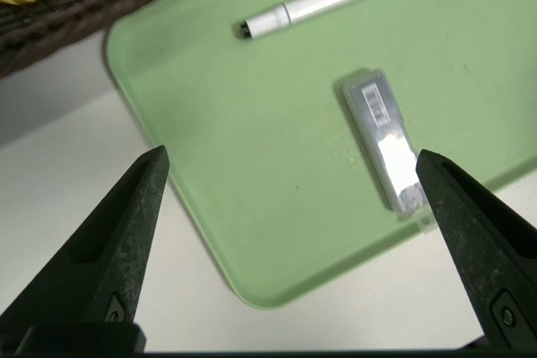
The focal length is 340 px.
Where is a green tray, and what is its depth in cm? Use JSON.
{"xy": [477, 45], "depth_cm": 29.6}
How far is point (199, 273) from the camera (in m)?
0.293
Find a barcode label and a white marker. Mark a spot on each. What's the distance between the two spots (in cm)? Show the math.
Barcode label: pixel (370, 90), depth ≈ 27.4 cm
White marker: pixel (297, 10), depth ≈ 25.9 cm
Gap across the image ≈ 8.4 cm
Depth gap = 27.4 − 25.9 = 1.5 cm
Distance = √(gap across the image² + depth gap²) = √(8.4² + 1.5²) = 8.5 cm
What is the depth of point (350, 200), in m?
0.299
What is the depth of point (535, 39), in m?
0.301
